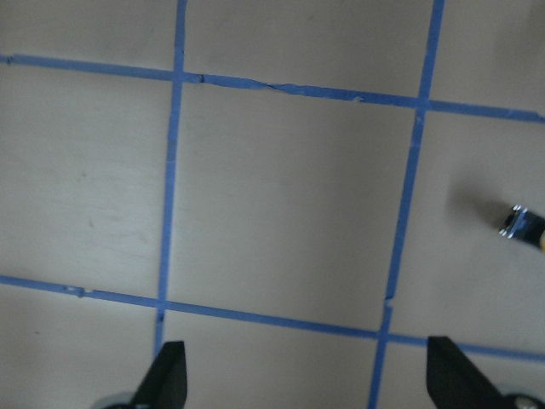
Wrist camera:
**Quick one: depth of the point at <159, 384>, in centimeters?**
11.6 cm

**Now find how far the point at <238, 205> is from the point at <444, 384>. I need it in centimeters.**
30.2 cm

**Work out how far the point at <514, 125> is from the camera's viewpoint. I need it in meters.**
0.372 m

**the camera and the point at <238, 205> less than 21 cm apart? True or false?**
False

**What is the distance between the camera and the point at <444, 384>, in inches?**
5.1 in

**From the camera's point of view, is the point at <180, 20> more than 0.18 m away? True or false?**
True

